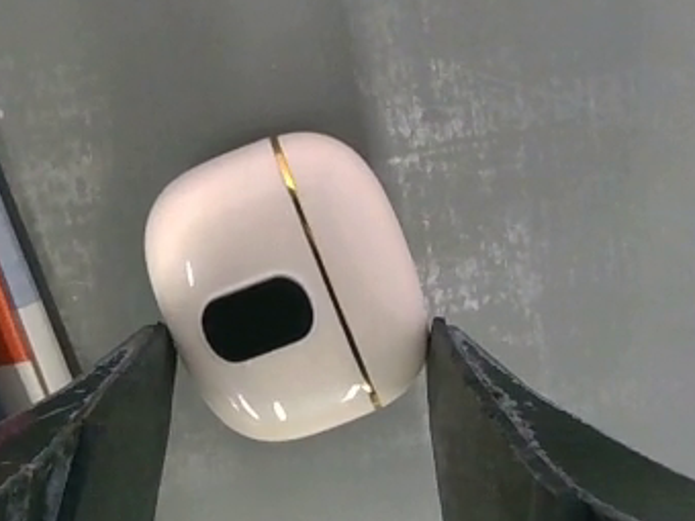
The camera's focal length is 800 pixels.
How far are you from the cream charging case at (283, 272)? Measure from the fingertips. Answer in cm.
2.7 cm.
